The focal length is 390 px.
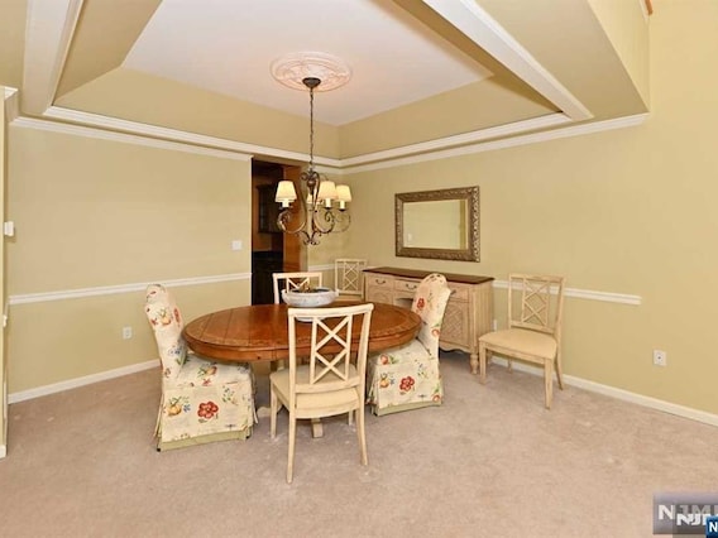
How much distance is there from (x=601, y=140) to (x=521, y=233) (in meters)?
0.99

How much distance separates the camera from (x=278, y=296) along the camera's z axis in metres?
3.70

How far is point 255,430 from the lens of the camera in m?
2.61

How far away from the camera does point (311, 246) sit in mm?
5281

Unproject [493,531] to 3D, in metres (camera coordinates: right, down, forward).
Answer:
(0.60, 1.18, 1.75)

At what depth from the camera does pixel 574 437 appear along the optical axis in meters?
2.54

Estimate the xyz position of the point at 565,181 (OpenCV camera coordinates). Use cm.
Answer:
(182, -78, 345)

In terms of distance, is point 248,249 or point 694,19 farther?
point 248,249

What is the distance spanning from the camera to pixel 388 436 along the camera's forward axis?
2.54 m

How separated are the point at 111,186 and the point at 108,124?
559 millimetres

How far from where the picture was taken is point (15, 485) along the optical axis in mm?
2000

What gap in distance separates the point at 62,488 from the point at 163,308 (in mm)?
1038

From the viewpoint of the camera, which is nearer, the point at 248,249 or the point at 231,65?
the point at 231,65

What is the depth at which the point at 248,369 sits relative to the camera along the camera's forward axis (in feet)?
8.49

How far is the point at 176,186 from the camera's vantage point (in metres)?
3.90

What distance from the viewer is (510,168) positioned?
381 centimetres

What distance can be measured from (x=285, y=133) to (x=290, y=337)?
3164 mm

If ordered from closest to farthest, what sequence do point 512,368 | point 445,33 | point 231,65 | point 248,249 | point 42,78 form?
1. point 42,78
2. point 445,33
3. point 231,65
4. point 512,368
5. point 248,249

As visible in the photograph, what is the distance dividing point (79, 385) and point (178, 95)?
2.78 metres

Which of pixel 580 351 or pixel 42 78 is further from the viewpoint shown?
pixel 580 351

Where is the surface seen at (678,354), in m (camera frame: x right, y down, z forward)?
(2.37, 0.64, 2.93)

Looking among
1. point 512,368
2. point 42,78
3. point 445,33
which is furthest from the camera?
point 512,368

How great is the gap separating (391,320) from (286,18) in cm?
214
